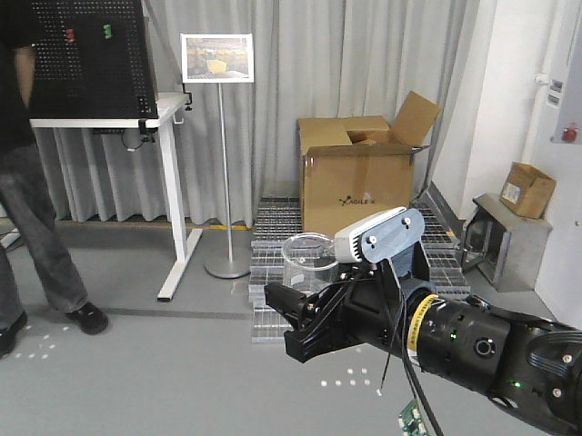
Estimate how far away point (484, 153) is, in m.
2.484
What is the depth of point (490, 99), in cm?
237.8
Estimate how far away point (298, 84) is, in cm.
250.7
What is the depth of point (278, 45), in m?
2.484
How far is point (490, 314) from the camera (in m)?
0.312
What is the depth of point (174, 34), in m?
2.368
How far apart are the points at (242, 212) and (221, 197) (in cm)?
15.7
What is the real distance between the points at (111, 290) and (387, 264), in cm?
213.7
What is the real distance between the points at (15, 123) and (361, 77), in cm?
174.6
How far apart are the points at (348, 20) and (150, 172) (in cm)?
141.2
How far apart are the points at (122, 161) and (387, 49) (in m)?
1.651
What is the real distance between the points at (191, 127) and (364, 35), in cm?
108.0
